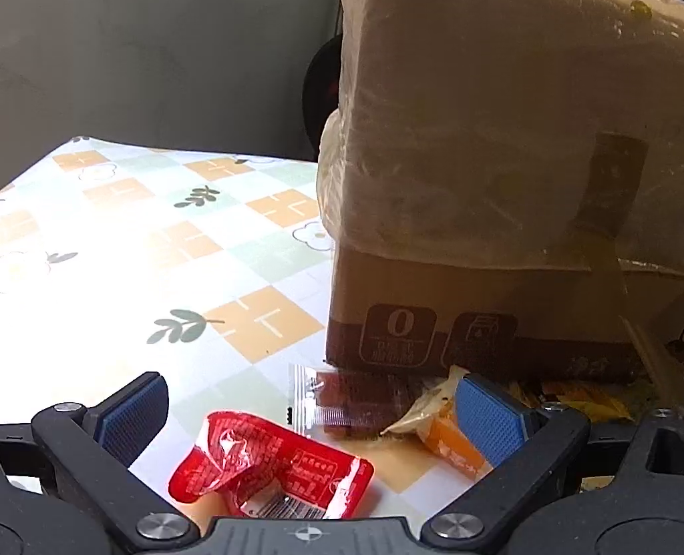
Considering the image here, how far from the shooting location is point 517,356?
0.871ft

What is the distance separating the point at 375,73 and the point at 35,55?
102.1 cm

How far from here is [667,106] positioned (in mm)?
172

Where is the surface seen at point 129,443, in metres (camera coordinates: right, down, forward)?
(-0.050, 0.040, 0.106)

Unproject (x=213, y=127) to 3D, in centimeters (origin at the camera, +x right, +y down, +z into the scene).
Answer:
(-35.9, -42.1, 133.5)

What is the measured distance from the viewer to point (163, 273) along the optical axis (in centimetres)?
34.2

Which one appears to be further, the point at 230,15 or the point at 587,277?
the point at 230,15

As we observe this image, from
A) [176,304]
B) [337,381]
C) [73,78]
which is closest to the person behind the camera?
[337,381]

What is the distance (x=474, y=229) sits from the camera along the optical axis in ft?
0.70

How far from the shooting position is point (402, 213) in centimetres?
21.2

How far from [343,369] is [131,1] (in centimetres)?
108.5

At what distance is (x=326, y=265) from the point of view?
0.37 m

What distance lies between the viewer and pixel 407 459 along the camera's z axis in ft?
0.77

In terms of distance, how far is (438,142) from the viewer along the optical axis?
193mm

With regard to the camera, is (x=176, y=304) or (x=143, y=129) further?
(x=143, y=129)

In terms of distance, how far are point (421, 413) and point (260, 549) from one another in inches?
7.24

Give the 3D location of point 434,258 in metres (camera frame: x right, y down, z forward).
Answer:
(0.042, -0.008, 0.225)

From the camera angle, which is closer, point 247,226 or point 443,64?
point 443,64

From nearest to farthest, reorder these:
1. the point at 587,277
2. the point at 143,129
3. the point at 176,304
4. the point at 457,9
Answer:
the point at 457,9 → the point at 587,277 → the point at 176,304 → the point at 143,129

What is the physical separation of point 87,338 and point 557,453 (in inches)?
10.91

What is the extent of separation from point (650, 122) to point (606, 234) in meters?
0.06

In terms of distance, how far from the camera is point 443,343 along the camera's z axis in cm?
26.1

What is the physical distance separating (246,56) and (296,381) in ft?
4.13
